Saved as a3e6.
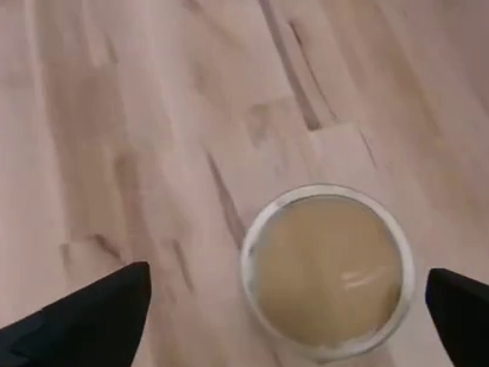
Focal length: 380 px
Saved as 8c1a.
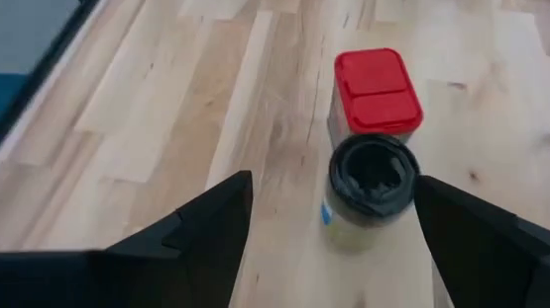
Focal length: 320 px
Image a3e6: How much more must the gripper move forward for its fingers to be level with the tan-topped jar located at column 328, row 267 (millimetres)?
18 millimetres
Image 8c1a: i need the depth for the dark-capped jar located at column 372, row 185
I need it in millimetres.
150 millimetres
